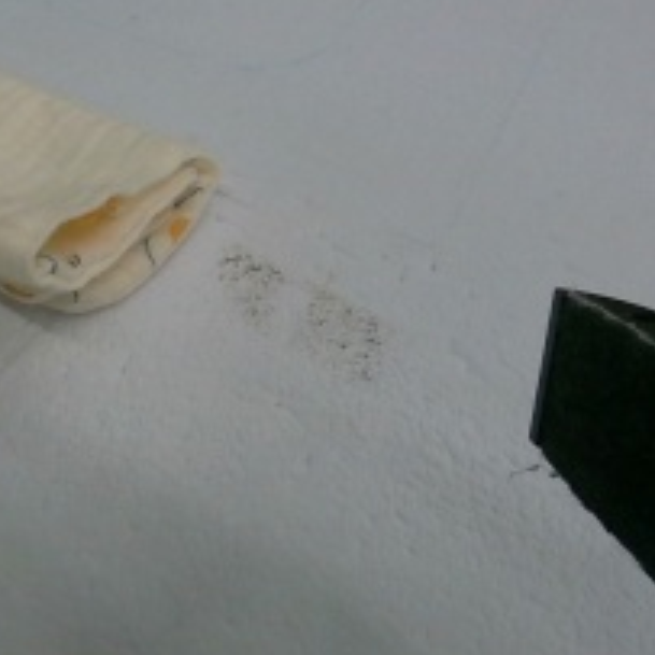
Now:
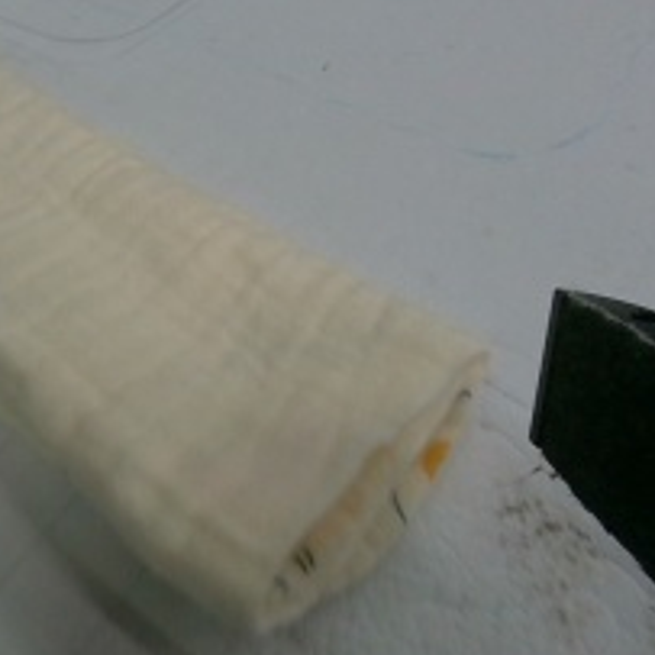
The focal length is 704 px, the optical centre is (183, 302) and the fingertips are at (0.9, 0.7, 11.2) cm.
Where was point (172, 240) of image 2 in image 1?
out of view
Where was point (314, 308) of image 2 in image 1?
[93, 135]
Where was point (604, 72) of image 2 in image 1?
[337, 17]
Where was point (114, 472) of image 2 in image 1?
out of view
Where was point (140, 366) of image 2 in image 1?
out of view
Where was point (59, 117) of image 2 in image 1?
out of view
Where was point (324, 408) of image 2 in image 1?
[93, 186]
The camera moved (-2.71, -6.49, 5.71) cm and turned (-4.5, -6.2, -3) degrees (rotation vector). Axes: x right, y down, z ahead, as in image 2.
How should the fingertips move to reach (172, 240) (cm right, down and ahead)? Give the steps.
Same point in image 1: out of view, so can't triangulate
Estimated depth ≈ 15.1 cm
Right of the camera = (x − centre x) × depth / focal length = (172 − 183) × 15.1 / 704 = -0.2 cm
Down from the camera = (y − centre y) × depth / focal length = (240 − 302) × 15.1 / 704 = -1.3 cm
Offset = (right, down, depth) − fingertips = (-0.2, -1.3, 15.1) − (0.9, 0.7, 11.2) = (-1.1, -2.0, 3.9) cm
Between the fingers? no
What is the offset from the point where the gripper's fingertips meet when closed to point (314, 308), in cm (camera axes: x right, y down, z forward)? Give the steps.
Same point in image 1: (93, 135)
Lens distortion: small
With the camera's turn undone = (93, 135) rotated by (4.5, 6.2, 3) degrees = (179, 74)
Shift in y = 74 − 308 = -234 px
Pixels from centre = 74 − 302 = -228 px
Depth = (focal length × move down − pixels from centre × move ahead) / shift = (704 × (-6.49) − (-228) × 5.71) / (-234) = (-4568.96 − (-1301.88)) / (-234) = -3267.08 / (-234) = 14.0 cm
Right of the camera = (x − centre x) × depth / focal length = (314 − 183) × 14.0 / 704 = 2.6 cm
Down from the camera = (y − centre y) × depth / focal length = (308 − 302) × 14.0 / 704 = 0.1 cm
Offset = (right, down, depth) − fingertips = (2.6, 0.1, 14.0) − (0.9, 0.7, 11.2) = (1.7, -0.6, 2.8) cm
Between the fingers? no
